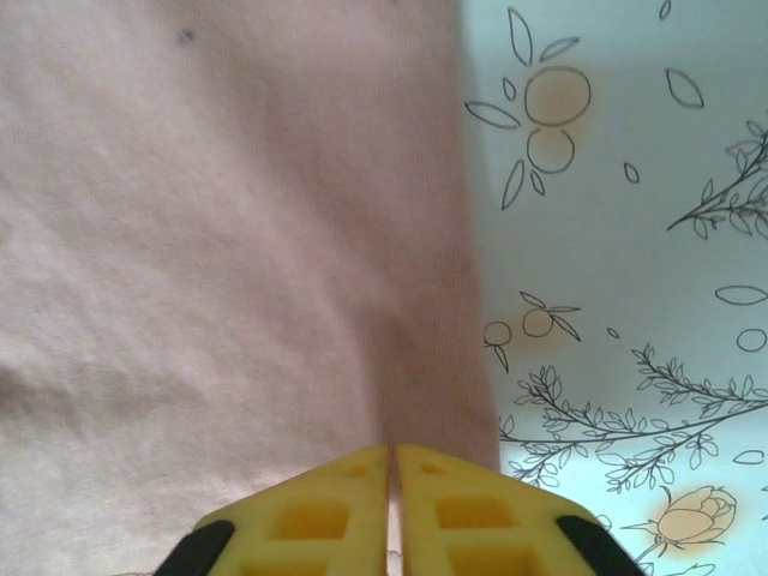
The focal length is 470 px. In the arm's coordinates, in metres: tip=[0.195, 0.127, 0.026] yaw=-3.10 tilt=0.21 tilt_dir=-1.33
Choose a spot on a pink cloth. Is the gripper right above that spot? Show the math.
Pink cloth: pixel (238, 273)
Going straight down, the gripper lands at: (395, 422)
Error right in the picture ≈ -0.036 m
Error up in the picture ≈ 0.036 m
Picture right, in the arm's axes = (cos(yaw), sin(yaw)) = (cos(-3.10), sin(-3.10)) = (-0.999, -0.042)
Picture up, in the arm's axes = (-sin(yaw), cos(yaw)) = (0.042, -0.999)
Move = error right · picture right + error up · picture up = -0.036 · (-0.999, -0.042) + 0.036 · (0.042, -0.999) = (0.037, -0.034) m
Goal = tip + move = (0.195, 0.127) + (0.037, -0.034) = (0.232, 0.093) m
Length of the move = √(0.037² + (-0.034)²) = 0.050 m
Lined up (within 0.02 m)? 0.050 ≥ 0.02, so no
